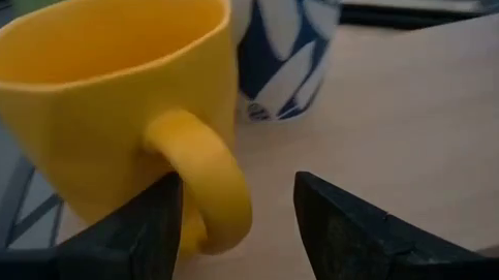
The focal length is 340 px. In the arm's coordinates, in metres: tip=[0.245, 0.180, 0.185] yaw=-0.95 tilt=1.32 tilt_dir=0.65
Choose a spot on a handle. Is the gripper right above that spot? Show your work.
Handle: at (181, 137)
Spot straight below the gripper: (255, 277)
Offset right in the picture ≈ -0.014 m
Offset up in the picture ≈ -0.011 m, after correcting for the viewing angle (in raw pixels, the point is above the landing spot)
Picture right, in the arm's axes = (cos(yaw), sin(yaw)) = (cos(-0.95), sin(-0.95)) = (0.582, -0.813)
Picture up, in the arm's axes = (-sin(yaw), cos(yaw)) = (0.813, 0.582)
Move = offset right × picture right + offset up × picture up = -0.014 × (0.582, -0.813) + (-0.011) × (0.813, 0.582) = (-0.017, 0.005) m
Target = tip + move = (0.245, 0.180) + (-0.017, 0.005) = (0.228, 0.185) m
Length of the move = √((-0.017)² + 0.005²) = 0.018 m
Lined up (within 0.02 m)? 0.018 < 0.02, so yes
